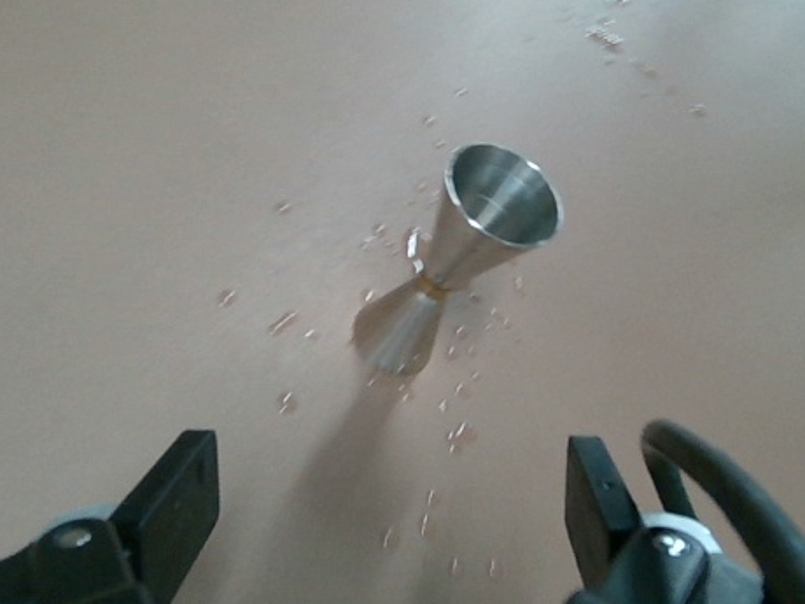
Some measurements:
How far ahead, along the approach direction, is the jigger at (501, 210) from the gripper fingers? About 0.117 meters
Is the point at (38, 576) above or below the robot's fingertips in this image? Below
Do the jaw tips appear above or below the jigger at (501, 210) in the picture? Below
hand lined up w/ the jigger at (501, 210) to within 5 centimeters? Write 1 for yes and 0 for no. 0
